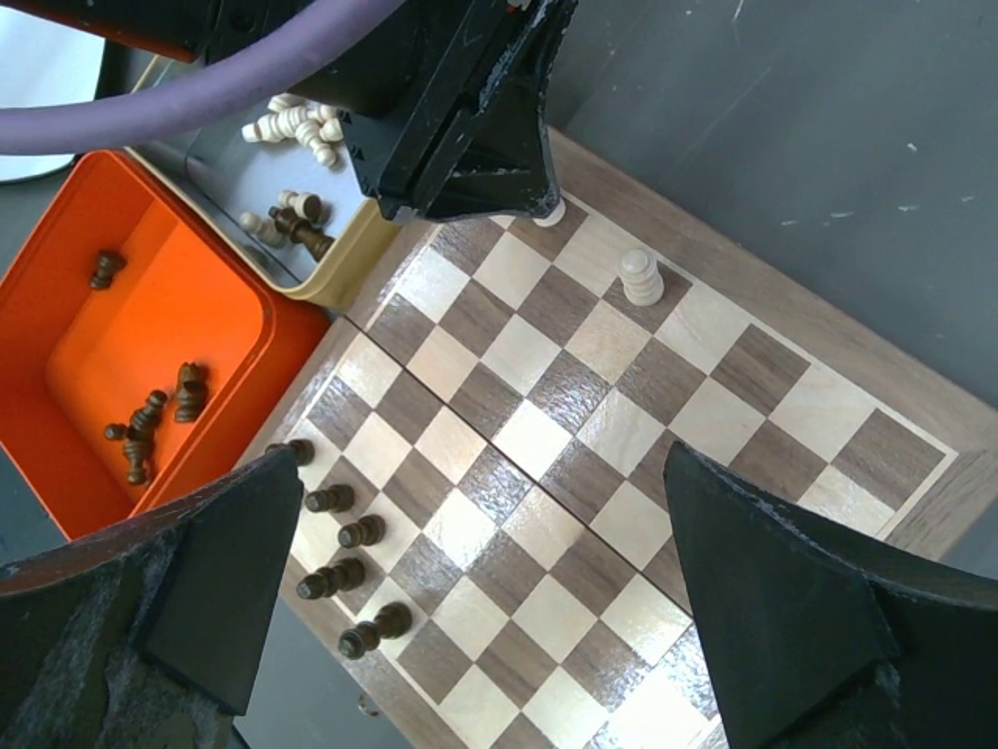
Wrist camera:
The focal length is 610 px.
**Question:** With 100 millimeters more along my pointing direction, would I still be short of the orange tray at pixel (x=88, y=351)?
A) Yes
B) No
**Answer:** A

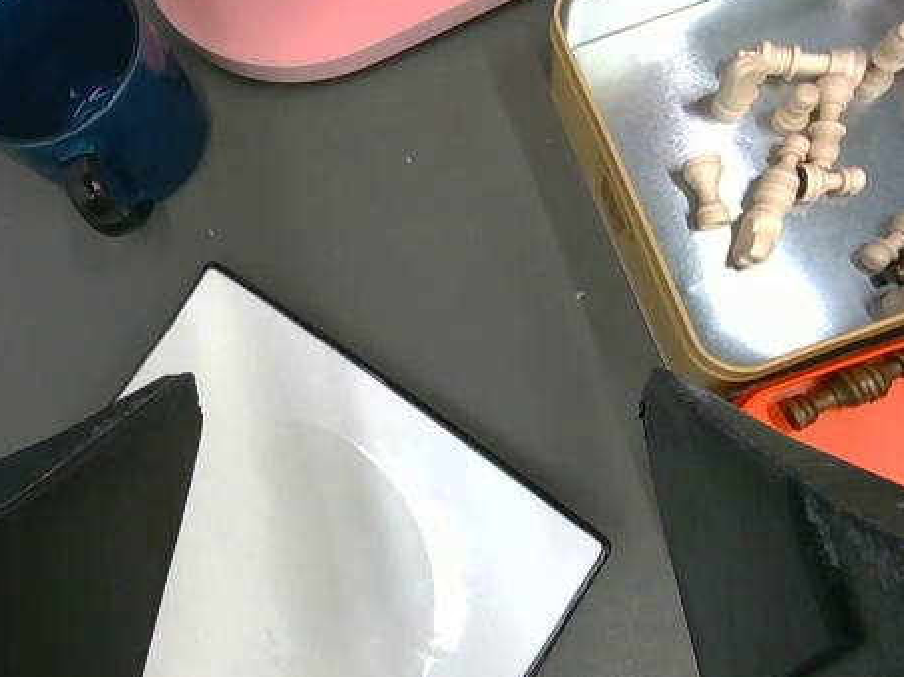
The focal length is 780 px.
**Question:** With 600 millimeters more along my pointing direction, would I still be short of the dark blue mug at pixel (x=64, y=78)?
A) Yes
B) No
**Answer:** B

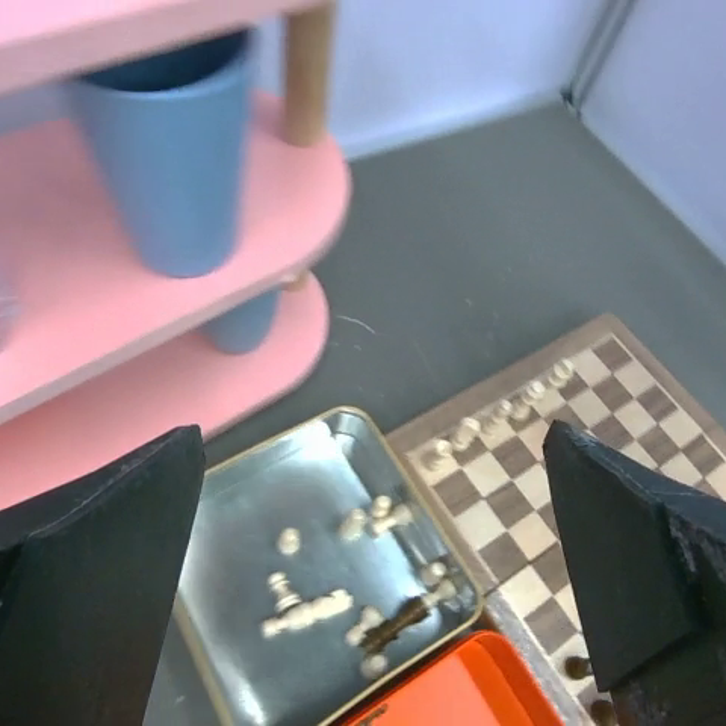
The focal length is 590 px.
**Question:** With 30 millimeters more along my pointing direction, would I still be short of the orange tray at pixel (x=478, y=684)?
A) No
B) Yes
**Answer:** A

